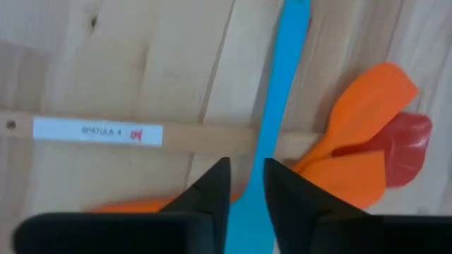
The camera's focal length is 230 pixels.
Question: Quick sanity check: is the blue spoon @ (x=273, y=113) closer than 4 centimeters to the end effector tips?
Answer: No.

Question: sideways and vertical correction to aim the gripper at the wooden-handled spatula @ (x=99, y=132) (centimeters)?
Answer: left: 8.7 and up: 0.6

Question: Approach-axis distance from fingertips to the wooden-handled spatula @ (x=99, y=132), please. Measure in centimeters. Leave out the unit.
Answer: 3.1

